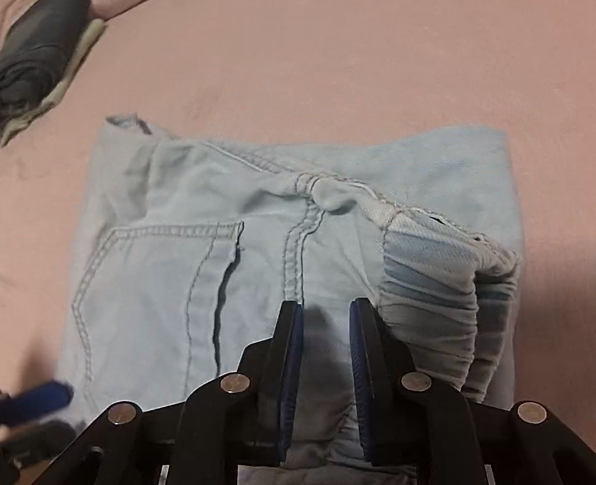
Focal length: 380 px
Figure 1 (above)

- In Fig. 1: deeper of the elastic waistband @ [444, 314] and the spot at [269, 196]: spot at [269, 196]
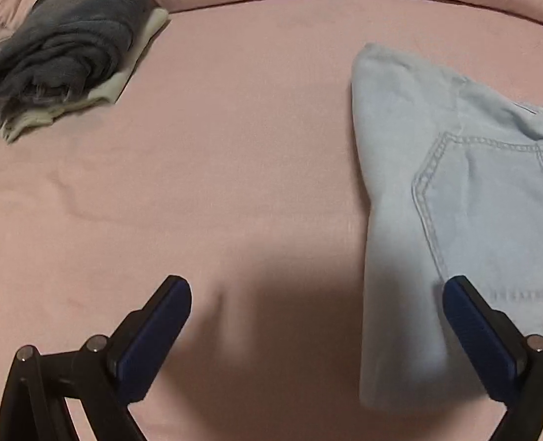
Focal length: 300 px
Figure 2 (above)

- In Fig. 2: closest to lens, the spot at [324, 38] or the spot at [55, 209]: spot at [55, 209]
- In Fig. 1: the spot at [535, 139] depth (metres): 0.123
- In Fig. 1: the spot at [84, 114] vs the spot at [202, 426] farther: spot at [84, 114]
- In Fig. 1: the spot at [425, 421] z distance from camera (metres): 0.069
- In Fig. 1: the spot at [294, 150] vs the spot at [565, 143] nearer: spot at [565, 143]
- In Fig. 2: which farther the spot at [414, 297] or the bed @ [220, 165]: bed @ [220, 165]
